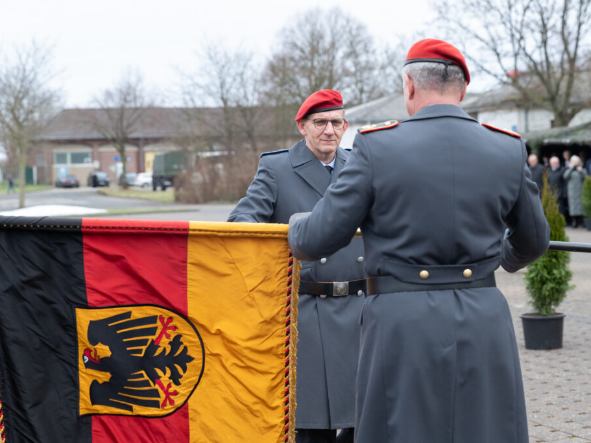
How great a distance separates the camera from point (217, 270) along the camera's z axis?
333 cm

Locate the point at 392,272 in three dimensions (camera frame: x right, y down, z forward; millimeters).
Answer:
(326, 173, 2593)

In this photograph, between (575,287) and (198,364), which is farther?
(575,287)

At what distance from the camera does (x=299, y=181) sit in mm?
4027

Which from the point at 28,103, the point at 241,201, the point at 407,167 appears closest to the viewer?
the point at 407,167

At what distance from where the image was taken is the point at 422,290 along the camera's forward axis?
2584 millimetres

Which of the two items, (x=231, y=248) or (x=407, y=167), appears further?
(x=231, y=248)

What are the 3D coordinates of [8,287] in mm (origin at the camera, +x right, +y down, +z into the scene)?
(-1212, 280, 3247)

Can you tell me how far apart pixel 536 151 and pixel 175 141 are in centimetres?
2596

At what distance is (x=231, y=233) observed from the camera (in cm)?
330

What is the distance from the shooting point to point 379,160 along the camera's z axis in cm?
254

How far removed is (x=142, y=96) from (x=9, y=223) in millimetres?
61726

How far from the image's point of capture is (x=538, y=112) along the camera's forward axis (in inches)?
1725

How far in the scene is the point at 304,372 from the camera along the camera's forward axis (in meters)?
3.76

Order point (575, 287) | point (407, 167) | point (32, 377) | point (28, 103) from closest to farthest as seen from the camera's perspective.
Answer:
point (407, 167), point (32, 377), point (575, 287), point (28, 103)

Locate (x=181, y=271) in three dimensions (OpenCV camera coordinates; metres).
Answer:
(-0.49, 0.22, 3.32)

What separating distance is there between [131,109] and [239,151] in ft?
82.7

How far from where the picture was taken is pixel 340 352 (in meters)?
3.77

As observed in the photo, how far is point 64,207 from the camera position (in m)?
20.5

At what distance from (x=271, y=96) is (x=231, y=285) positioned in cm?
3923

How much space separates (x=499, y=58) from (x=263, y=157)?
93.1 feet

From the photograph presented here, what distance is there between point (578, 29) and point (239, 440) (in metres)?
29.4

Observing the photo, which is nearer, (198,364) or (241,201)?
(198,364)
